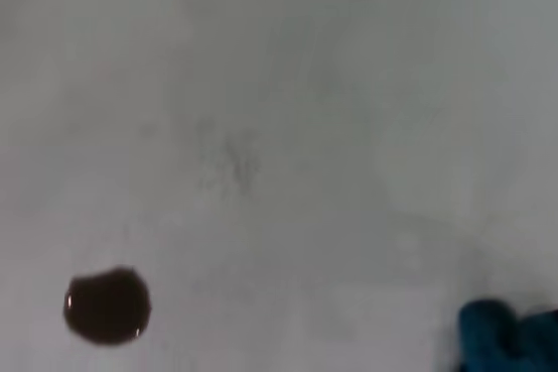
(1) how wide would u say the blot is
Solution: 4.5 centimeters
(2) Which is at less depth: the rag or the blot?
Solution: the rag
(3) How much distance lies between the rag at (522,338) and the blot at (107,305), point to point?
Solution: 20.1 centimeters
